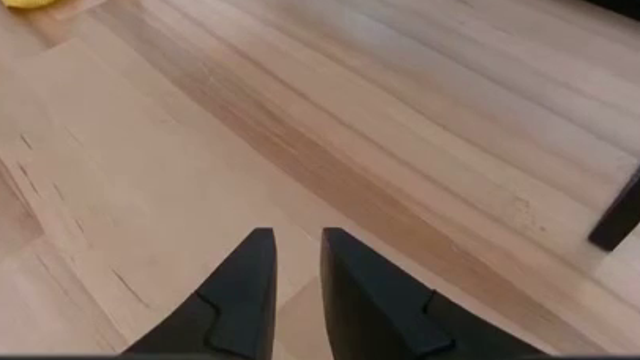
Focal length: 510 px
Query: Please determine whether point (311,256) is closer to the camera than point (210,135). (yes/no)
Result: yes
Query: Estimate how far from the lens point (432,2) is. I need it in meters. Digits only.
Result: 0.386
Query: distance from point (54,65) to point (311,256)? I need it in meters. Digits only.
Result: 0.214
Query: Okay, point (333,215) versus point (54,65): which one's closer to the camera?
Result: point (333,215)
